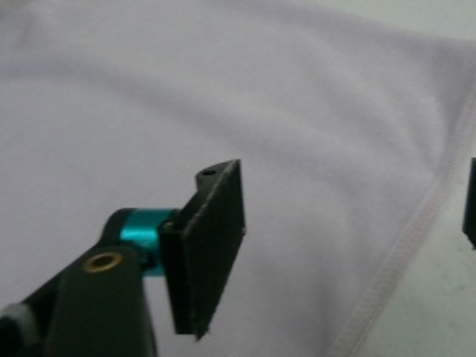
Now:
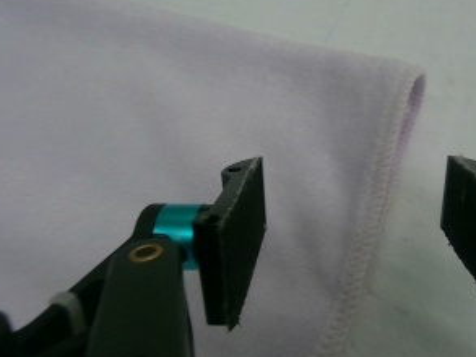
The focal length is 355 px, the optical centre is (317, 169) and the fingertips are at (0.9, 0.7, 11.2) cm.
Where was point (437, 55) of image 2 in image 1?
out of view
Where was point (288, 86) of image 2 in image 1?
[405, 59]
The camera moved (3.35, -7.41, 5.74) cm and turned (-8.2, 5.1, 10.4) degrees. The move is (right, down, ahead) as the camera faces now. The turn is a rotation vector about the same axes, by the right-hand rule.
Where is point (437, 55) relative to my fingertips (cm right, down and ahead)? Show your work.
In image 1: out of view, so can't triangulate
Estimated depth ≈ 16.0 cm
Right of the camera = (x - centre x) × depth / focal length = (437 - 317) × 16.0 / 355 = 5.4 cm
Down from the camera = (y - centre y) × depth / focal length = (55 - 169) × 16.0 / 355 = -5.1 cm
From the fingertips = (right, down, depth) - fingertips = (5.4, -5.1, 16.0) - (0.9, 0.7, 11.2) = (4.5, -5.8, 4.8) cm
Would the fingertips close on that exact spot? no
